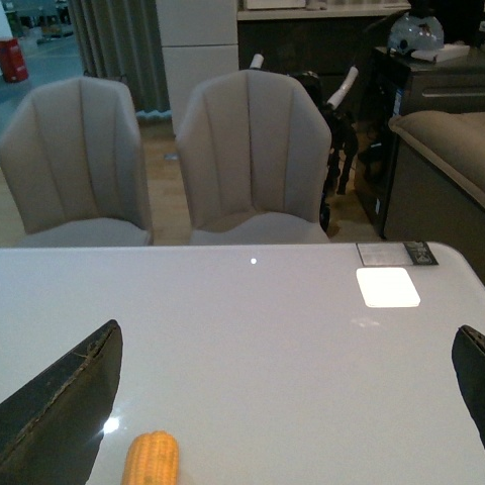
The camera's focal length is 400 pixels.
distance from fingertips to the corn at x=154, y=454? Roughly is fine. ~0.34 metres
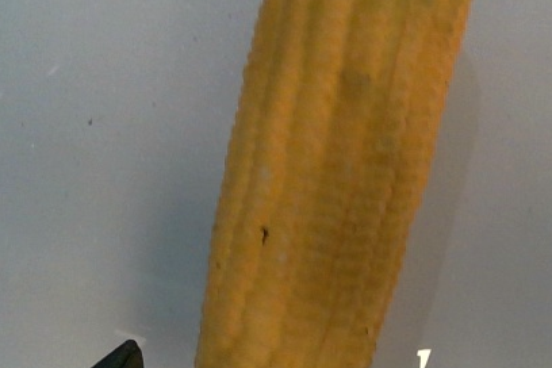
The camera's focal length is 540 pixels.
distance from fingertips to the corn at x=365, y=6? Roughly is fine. ~0.07 metres
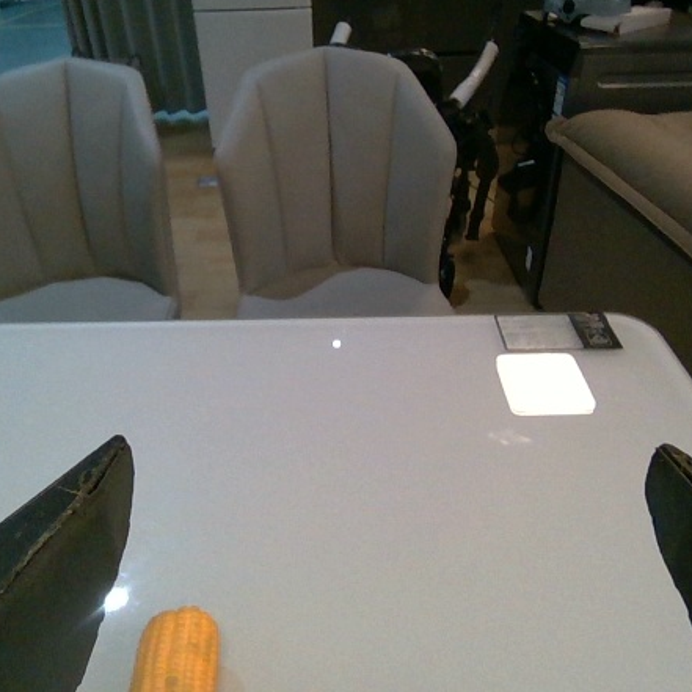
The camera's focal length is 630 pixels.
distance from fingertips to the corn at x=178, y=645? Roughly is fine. ~0.34 metres
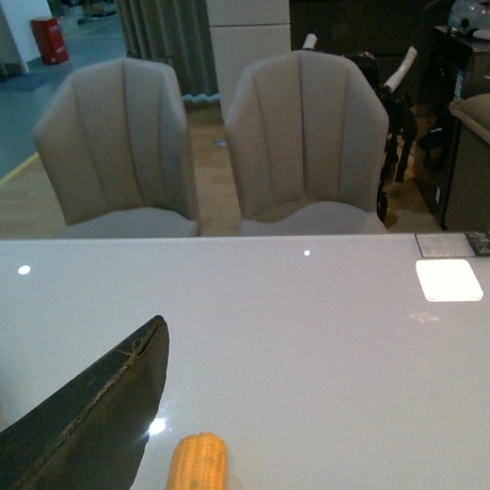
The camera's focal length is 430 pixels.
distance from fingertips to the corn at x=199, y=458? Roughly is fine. ~0.34 metres
